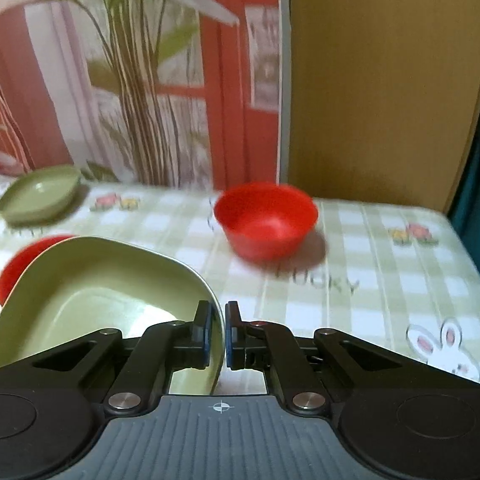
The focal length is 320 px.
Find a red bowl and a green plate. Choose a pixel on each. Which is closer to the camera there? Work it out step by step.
Red bowl: at (265, 221), depth ~ 39.2 cm
Green plate: at (44, 193), depth ~ 49.2 cm
Comparison: 39.2 < 49.2
Closer to the camera: red bowl
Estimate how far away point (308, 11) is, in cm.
31.9
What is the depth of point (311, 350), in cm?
8.3
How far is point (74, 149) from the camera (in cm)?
53.5
